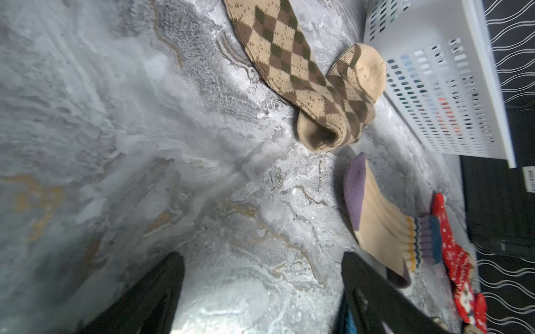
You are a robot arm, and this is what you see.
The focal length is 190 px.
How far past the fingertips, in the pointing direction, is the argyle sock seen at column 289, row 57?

12 centimetres.

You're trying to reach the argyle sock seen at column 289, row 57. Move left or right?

Right.

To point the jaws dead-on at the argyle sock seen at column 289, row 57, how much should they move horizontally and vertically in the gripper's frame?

2 centimetres right; 9 centimetres up.

